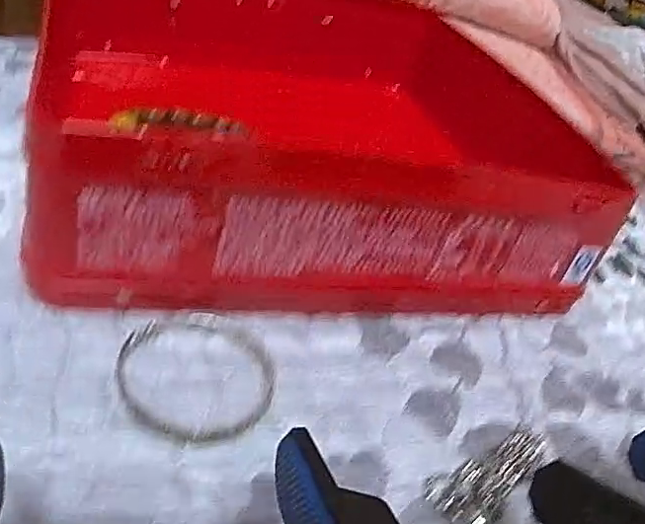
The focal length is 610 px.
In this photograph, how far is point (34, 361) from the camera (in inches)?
6.48

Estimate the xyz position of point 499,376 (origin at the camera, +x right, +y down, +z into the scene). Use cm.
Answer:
(7.1, 4.2, 22.7)

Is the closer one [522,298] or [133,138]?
[133,138]

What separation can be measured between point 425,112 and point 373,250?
23.1 cm

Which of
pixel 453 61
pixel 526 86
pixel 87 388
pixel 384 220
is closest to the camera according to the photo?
pixel 87 388

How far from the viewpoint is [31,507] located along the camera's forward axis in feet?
0.43

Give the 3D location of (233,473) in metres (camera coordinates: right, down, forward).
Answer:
(-0.023, 0.058, 0.160)

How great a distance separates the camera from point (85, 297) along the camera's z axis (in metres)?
0.18

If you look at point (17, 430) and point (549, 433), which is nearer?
point (17, 430)

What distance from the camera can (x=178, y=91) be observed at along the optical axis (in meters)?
0.33

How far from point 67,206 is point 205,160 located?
1.64 inches

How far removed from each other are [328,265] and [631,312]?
0.20 meters

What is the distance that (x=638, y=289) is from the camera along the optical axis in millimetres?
319

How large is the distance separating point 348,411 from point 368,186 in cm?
7.0

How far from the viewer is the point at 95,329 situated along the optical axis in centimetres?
18.2

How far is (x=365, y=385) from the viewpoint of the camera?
0.20m

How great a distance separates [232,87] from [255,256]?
0.20m

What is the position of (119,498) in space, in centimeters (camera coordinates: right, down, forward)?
(-5.0, 6.2, 14.2)

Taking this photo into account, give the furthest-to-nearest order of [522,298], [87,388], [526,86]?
[526,86]
[522,298]
[87,388]

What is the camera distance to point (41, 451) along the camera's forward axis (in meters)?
0.14

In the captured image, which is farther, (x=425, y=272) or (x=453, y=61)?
(x=453, y=61)

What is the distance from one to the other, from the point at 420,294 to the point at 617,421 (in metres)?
0.10

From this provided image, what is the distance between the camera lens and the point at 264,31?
0.37m
